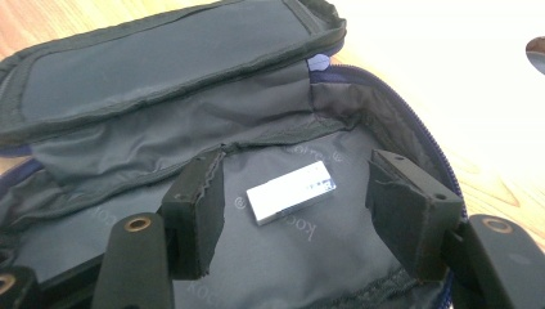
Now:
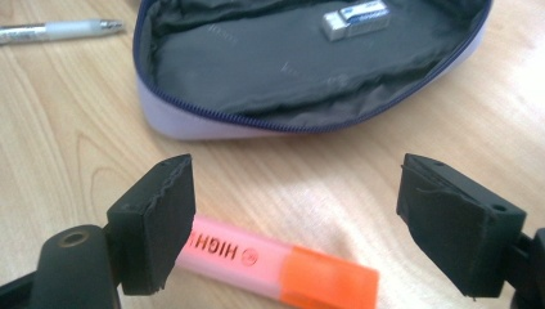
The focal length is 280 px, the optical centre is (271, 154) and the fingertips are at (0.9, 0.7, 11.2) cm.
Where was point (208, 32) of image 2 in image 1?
[92, 219]
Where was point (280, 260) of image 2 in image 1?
out of view
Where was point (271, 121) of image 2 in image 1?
out of view
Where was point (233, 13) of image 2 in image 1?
[126, 186]
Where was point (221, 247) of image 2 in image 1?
out of view
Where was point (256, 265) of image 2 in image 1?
out of view
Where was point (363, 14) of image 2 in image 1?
[299, 189]
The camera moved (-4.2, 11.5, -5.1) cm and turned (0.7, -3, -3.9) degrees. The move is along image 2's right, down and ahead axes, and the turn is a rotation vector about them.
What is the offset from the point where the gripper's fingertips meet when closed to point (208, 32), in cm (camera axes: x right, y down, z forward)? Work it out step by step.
Same point in image 1: (92, 219)
Lens distortion: small
With the camera's turn undone = (92, 219) rotated by (-0.7, 3, 3.9) degrees = (108, 209)
Disparity in y = 209 − 32 = 177 px
Pixels from centre = 209 − 154 = 55 px
Depth = (focal length × move down − pixels from centre × move ahead) ÷ disparity = (280 × 11.5 − 55 × (-5.1)) ÷ 177 = (3220 − (-280.5)) ÷ 177 = 3500.5 ÷ 177 = 19.8 cm
Right of the camera = (x − centre x) × depth ÷ focal length = (208 − 271) × 19.8 ÷ 280 = -4.5 cm
Down from the camera = (y − centre y) × depth ÷ focal length = (32 − 154) × 19.8 ÷ 280 = -8.6 cm
From the fingertips = (right, down, depth) − fingertips = (-4.5, -8.6, 19.8) − (0.9, 0.7, 11.2) = (-5.4, -9.3, 8.6) cm
Would the fingertips close on that exact spot? no
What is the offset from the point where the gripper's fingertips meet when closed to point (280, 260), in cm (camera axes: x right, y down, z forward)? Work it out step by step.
Same point in image 1: out of view, so can't triangulate
Depth by eye ≈ 12.2 cm
Right of the camera = (x − centre x) × depth ÷ focal length = (280 − 271) × 12.2 ÷ 280 = 0.4 cm
Down from the camera = (y − centre y) × depth ÷ focal length = (260 − 154) × 12.2 ÷ 280 = 4.6 cm
From the fingertips = (right, down, depth) − fingertips = (0.4, 4.6, 12.2) − (0.9, 0.7, 11.2) = (-0.5, 3.9, 1.0) cm
Would the fingertips close on that exact spot? no
